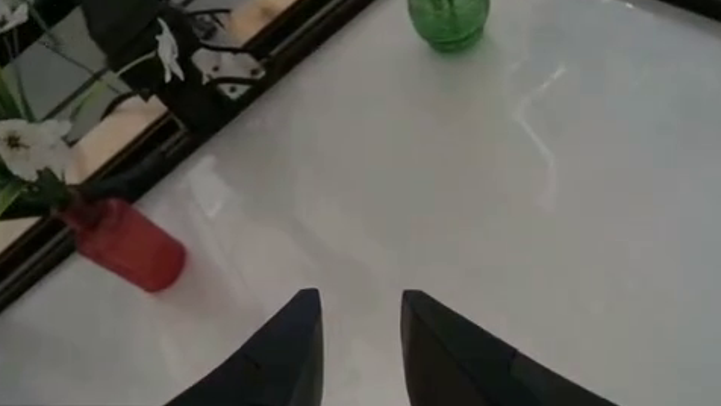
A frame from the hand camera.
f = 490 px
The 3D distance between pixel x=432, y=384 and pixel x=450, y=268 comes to 30.6 cm.
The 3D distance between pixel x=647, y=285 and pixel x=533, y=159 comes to 12.5 cm.
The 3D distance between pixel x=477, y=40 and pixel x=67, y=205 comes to 40.1 cm.
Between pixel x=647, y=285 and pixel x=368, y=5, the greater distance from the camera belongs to pixel x=368, y=5.
